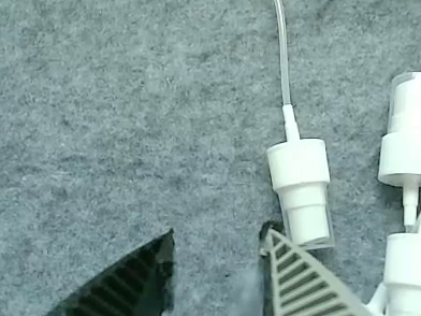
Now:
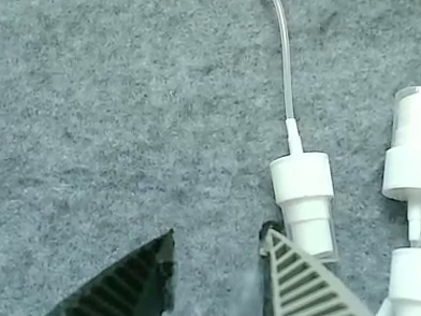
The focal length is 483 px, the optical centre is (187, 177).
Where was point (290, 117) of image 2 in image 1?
[287, 103]
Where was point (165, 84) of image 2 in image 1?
[162, 71]
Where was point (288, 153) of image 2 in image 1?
[285, 139]
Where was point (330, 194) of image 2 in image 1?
[326, 180]
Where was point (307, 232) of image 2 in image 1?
[304, 218]
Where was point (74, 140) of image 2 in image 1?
[72, 127]
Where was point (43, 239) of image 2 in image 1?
[42, 226]
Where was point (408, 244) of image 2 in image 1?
[403, 229]
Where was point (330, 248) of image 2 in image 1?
[326, 234]
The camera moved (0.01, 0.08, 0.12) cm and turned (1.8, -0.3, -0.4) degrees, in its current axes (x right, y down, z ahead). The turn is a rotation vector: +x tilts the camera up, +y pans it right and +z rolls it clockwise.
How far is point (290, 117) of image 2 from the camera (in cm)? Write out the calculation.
In image 1: (287, 103)
Lens distortion: small
Without the rotation = (287, 103) rotated by (-1.8, 0.3, 0.4) degrees = (290, 119)
Parallax in y = 119 − 117 = 2 px, too small to triangulate
Estimated depth ≈ 20.2 cm
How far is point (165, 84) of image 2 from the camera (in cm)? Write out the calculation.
In image 1: (162, 71)
Lens distortion: small
Without the rotation = (162, 71) rotated by (-1.8, 0.3, 0.4) degrees = (165, 87)
Parallax in y = 87 − 84 = 3 px, too small to triangulate
Estimated depth ≈ 21.9 cm
